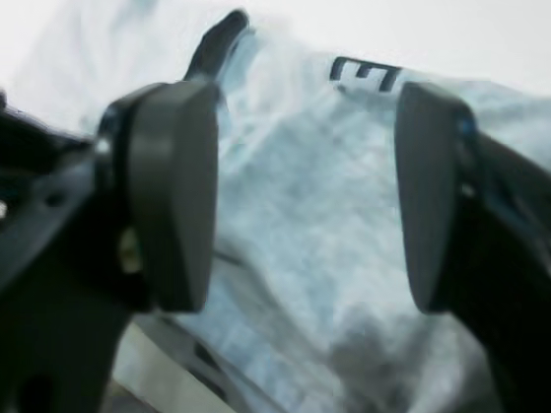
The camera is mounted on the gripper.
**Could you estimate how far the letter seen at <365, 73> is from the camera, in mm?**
Approximately 257 mm.

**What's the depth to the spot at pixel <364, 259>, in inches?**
The spot at pixel <364, 259> sits about 9.2 in away.

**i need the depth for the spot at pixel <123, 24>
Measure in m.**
Around 0.373 m.

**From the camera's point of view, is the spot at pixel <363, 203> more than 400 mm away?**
no

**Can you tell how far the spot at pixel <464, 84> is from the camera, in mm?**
About 232 mm.

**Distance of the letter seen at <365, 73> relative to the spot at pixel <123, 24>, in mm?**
They're about 197 mm apart.

